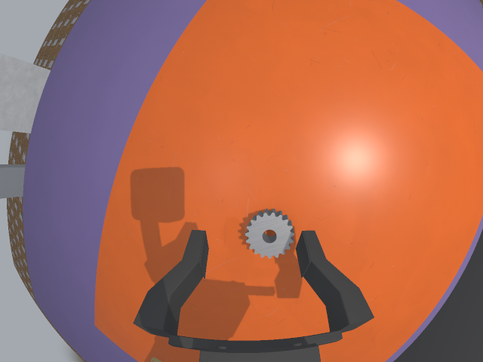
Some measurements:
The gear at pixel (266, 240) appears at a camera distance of 14.9 cm.
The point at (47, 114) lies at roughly 23.4 cm from the camera.
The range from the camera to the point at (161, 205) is 18.2 cm.
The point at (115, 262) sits 20.1 cm from the camera.
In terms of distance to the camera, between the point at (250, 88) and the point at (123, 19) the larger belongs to the point at (123, 19).
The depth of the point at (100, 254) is 20.7 cm.
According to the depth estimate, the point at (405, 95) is 13.1 cm from the camera.
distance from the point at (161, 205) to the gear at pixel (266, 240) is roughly 10.5 cm
